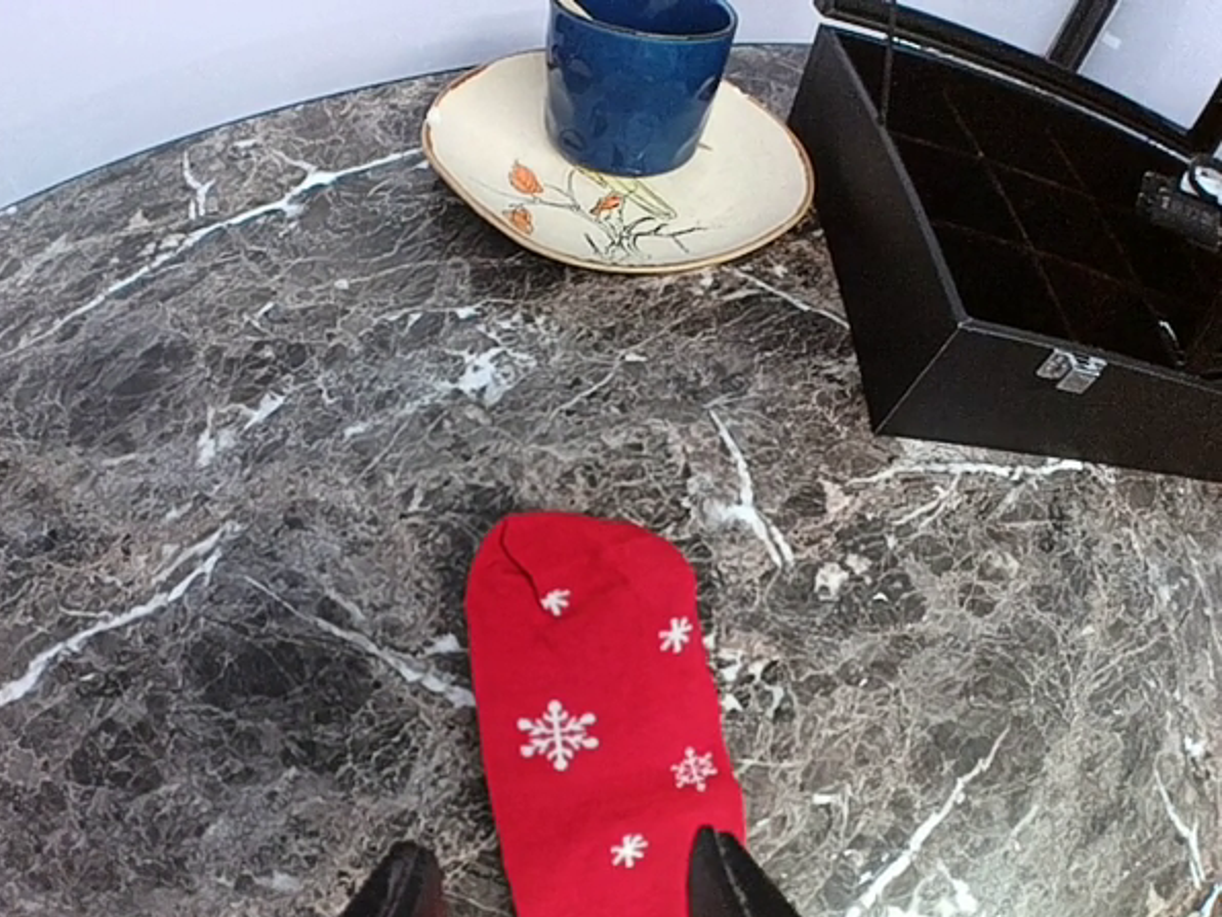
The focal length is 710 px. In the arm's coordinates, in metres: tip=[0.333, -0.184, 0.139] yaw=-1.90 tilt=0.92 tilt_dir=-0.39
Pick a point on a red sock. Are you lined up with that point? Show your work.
Red sock: at (609, 770)
Spot straight below the gripper: (529, 854)
Gap right in the image ≈ 0.026 m
Gap up in the image ≈ 0.027 m
Image right, in the arm's axes = (cos(yaw), sin(yaw)) = (cos(-1.90), sin(-1.90)) = (-0.323, -0.946)
Image up, in the arm's axes = (-sin(yaw), cos(yaw)) = (0.946, -0.323)
Move = gap right * image right + gap up * image up = 0.026 * (-0.323, -0.946) + 0.027 * (0.946, -0.323) = (0.017, -0.033) m
Target = tip + move = (0.333, -0.184) + (0.017, -0.033) = (0.350, -0.217) m
Distance to move = sqrt(0.017^2 + (-0.033)^2) = 0.037 m
Lined up (within 0.02 m)? 0.037 >= 0.02, so no
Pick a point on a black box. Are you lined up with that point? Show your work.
Black box: at (1001, 302)
Spot straight below the gripper: (529, 854)
Gap right in the image ≈ 0.231 m
Gap up in the image ≈ 0.222 m
Image right, in the arm's axes = (cos(yaw), sin(yaw)) = (cos(-1.90), sin(-1.90)) = (-0.323, -0.946)
Image up, in the arm's axes = (-sin(yaw), cos(yaw)) = (0.946, -0.323)
Move = gap right * image right + gap up * image up = 0.231 * (-0.323, -0.946) + 0.222 * (0.946, -0.323) = (0.135, -0.290) m
Target = tip + move = (0.333, -0.184) + (0.135, -0.290) = (0.468, -0.474) m
Distance to move = sqrt(0.135^2 + (-0.290)^2) = 0.320 m
Lined up (within 0.02 m)? 0.320 >= 0.02, so no
